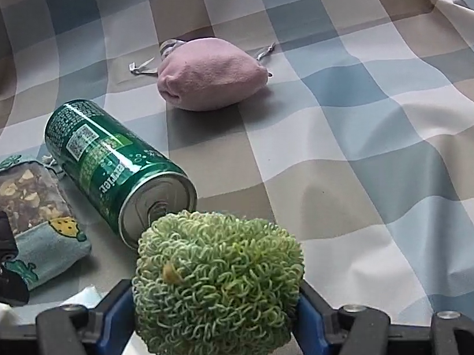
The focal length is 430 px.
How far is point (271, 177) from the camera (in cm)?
29.2
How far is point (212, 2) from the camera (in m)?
0.47
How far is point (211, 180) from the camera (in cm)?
30.6
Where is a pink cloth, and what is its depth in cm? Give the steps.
Location: (204, 73)
Edges: (158, 74), (268, 74)
Apparent size = 268 − 158 = 110 px
Physical size ≈ 9.0 cm
Depth = focal length × physical size / apparent size = 430 × 9.0 / 110 = 35.2 cm
